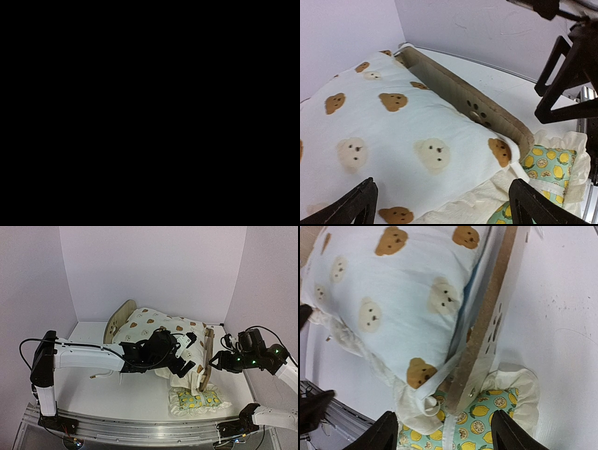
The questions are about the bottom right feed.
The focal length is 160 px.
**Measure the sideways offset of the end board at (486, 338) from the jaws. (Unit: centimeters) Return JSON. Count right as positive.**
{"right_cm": 3.7}

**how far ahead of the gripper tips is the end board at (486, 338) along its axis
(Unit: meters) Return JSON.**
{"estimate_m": 0.063}

